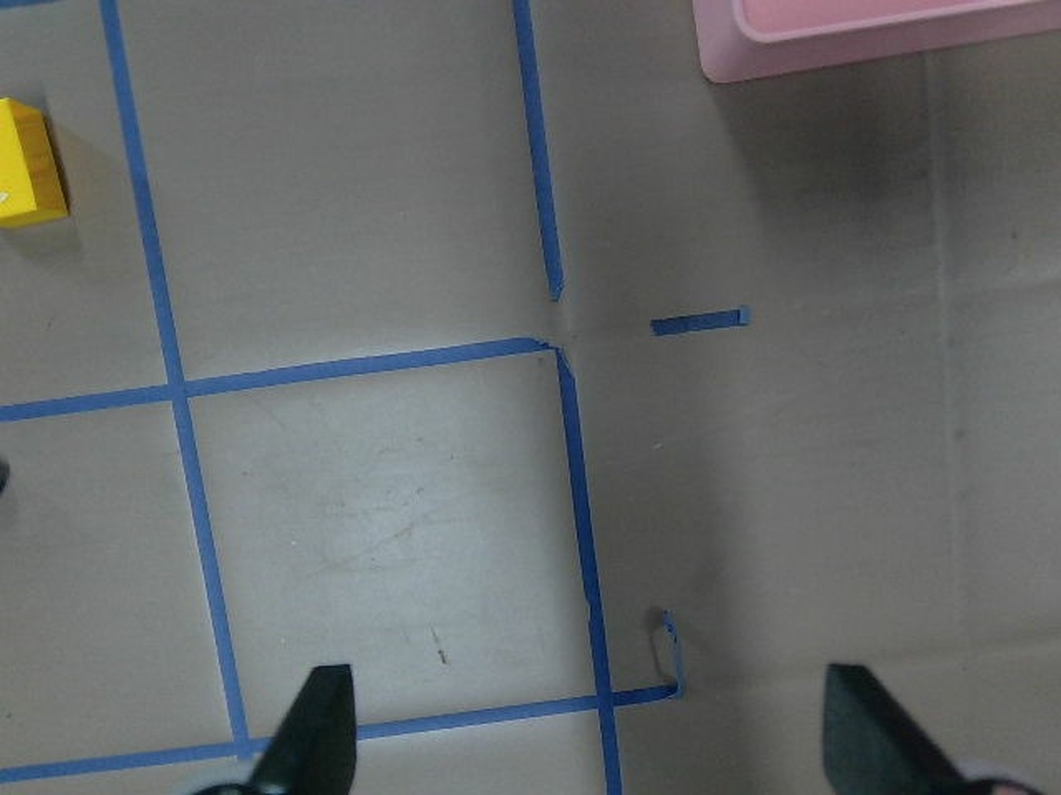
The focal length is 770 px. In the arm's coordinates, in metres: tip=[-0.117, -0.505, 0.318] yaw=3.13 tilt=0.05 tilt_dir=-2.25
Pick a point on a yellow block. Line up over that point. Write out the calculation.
Yellow block: pixel (30, 191)
Spot straight below the gripper: (544, 452)
Error right in the picture ≈ -0.286 m
Error up in the picture ≈ 0.161 m
Picture right, in the arm's axes = (cos(yaw), sin(yaw)) = (cos(3.13), sin(3.13)) = (-1.000, 0.012)
Picture up, in the arm's axes = (-sin(yaw), cos(yaw)) = (-0.012, -1.000)
Move = error right × picture right + error up × picture up = -0.286 × (-1.000, 0.012) + 0.161 × (-0.012, -1.000) = (0.284, -0.164) m
Goal = tip + move = (-0.117, -0.505) + (0.284, -0.164) = (0.167, -0.669) m
Length of the move = √(0.284² + (-0.164)²) = 0.328 m
Lined up already (within 0.02 m)? 0.328 ≥ 0.02, so no
